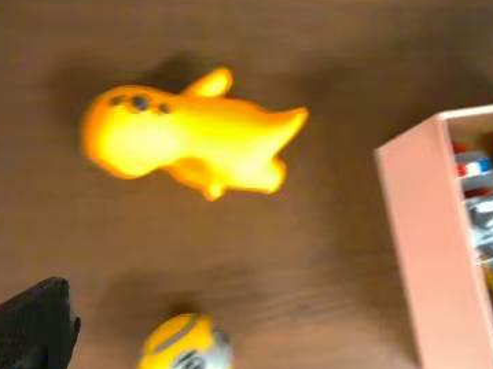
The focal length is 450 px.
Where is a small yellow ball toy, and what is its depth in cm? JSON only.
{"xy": [187, 349], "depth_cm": 27.1}
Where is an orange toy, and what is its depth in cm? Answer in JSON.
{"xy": [202, 135], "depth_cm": 29.9}
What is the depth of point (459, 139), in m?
0.37
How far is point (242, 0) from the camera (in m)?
0.40
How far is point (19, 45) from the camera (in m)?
0.35
